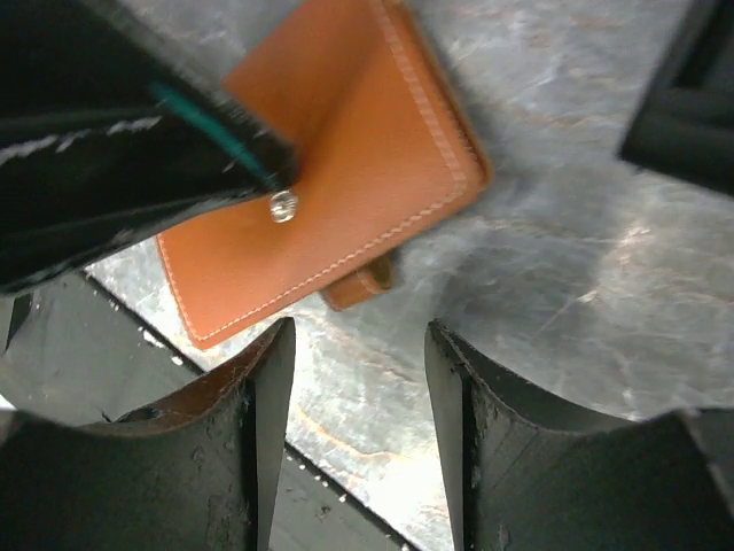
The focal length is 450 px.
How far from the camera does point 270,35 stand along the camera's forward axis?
0.453 ft

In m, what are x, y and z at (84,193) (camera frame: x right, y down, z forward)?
(-0.055, -0.017, 0.088)

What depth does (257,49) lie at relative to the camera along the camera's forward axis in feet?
0.463

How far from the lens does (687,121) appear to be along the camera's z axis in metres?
0.080

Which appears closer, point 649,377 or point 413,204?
point 413,204

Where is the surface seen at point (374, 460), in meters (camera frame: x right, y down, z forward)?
(0.004, 0.073, 0.179)

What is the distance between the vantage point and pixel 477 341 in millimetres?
149

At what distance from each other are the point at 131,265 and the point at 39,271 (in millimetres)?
129

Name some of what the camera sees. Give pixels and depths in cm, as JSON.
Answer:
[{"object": "holder", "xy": [333, 172], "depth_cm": 12.1}]

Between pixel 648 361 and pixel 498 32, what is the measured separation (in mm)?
103

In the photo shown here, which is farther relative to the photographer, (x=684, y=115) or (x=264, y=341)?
(x=264, y=341)

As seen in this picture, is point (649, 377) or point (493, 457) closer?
point (493, 457)

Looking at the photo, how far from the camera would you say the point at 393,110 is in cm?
11.2

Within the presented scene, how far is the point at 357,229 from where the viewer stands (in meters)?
0.116

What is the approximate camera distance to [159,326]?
0.205 m

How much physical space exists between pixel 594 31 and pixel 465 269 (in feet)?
0.239

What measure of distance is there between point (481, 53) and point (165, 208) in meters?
0.094

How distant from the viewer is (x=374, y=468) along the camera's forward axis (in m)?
0.180
